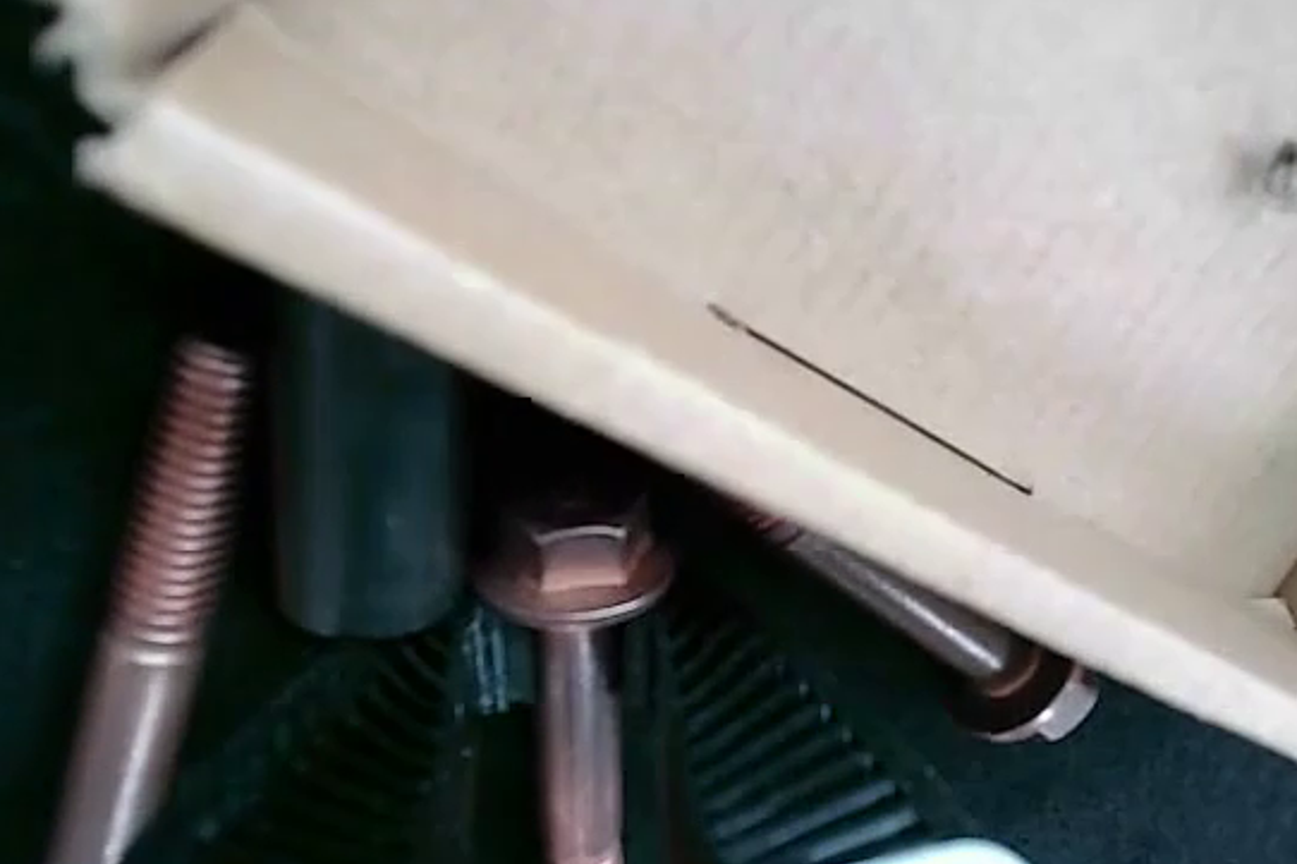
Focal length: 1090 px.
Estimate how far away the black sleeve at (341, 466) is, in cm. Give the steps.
True span ≈ 1.7 cm
Opposite edges: (271, 468), (462, 463)
Span in the image = √((462 - 271)² + (468 - 463)²) = 191 px
Depth = focal length · true span / span in the image = 1090 · 1.7 / 191 = 9.7 cm
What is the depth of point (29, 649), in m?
0.107
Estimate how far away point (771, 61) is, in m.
0.102
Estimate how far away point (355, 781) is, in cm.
8.5
